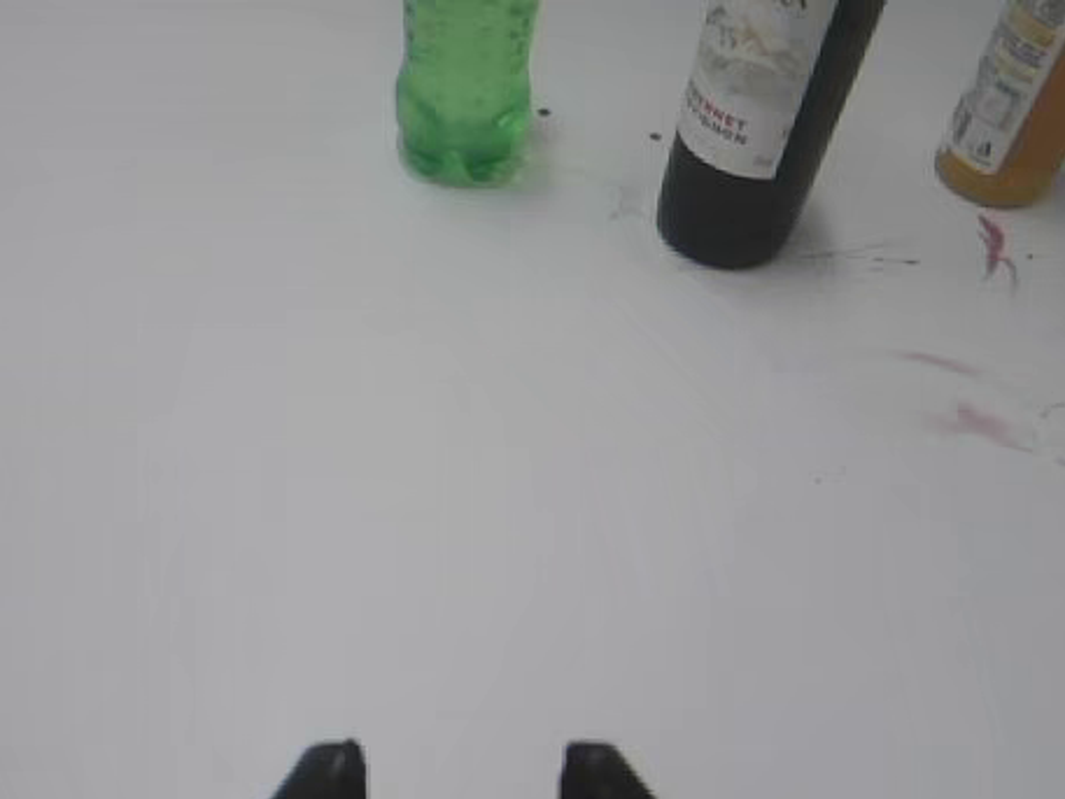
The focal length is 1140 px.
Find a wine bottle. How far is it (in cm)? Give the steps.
Pixel: (779, 59)
Opposite edges: (688, 91), (825, 144)
Apparent size = sqrt((825 - 688)^2 + (144 - 91)^2) = 147 px
Actual size: about 5.6 cm
Depth = focal length * actual size / apparent size = 1140 * 5.6 / 147 = 43.4 cm
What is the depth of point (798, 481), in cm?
41.6
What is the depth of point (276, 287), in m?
0.464
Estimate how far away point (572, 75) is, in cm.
58.6
